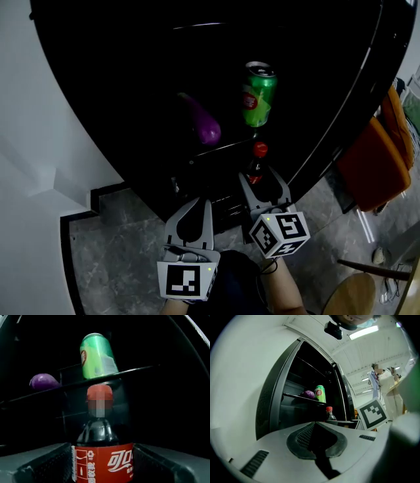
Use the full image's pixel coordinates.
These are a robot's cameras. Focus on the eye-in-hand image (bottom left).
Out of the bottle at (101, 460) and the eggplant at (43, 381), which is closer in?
That's the bottle.
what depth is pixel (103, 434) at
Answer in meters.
Depth: 0.086 meters.
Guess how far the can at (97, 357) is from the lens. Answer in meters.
Its depth is about 0.166 meters.
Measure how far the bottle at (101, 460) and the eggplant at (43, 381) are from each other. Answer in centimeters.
Around 14.4 centimeters.
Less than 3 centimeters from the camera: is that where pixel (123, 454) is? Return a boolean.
false
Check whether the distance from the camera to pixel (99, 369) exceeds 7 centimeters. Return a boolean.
true
